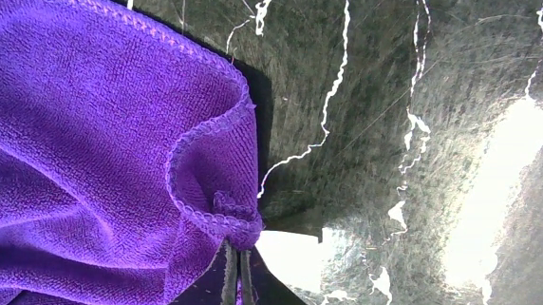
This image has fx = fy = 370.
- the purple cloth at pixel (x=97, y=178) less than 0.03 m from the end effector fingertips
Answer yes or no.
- no
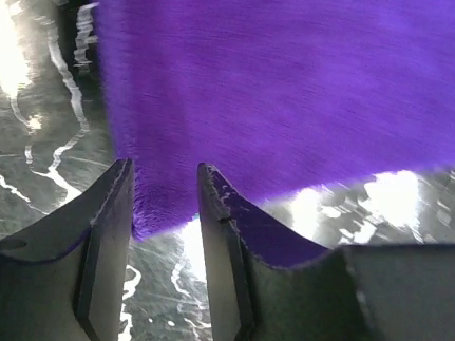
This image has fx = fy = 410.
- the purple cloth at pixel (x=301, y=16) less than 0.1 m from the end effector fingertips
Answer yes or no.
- yes
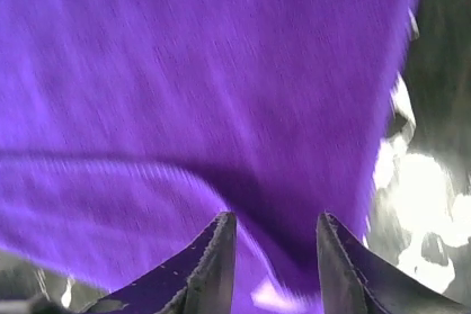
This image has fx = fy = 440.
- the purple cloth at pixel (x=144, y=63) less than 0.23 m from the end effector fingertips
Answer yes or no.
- yes
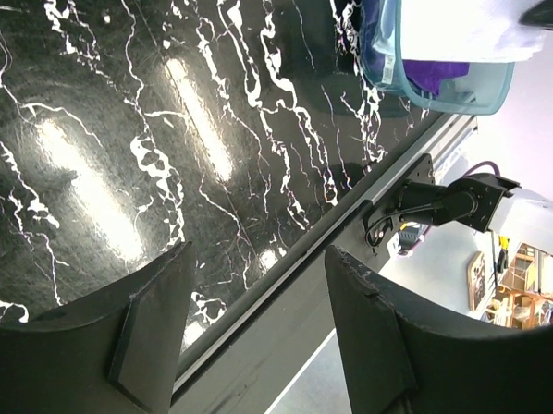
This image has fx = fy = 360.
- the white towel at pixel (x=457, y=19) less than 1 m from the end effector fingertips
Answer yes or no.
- yes
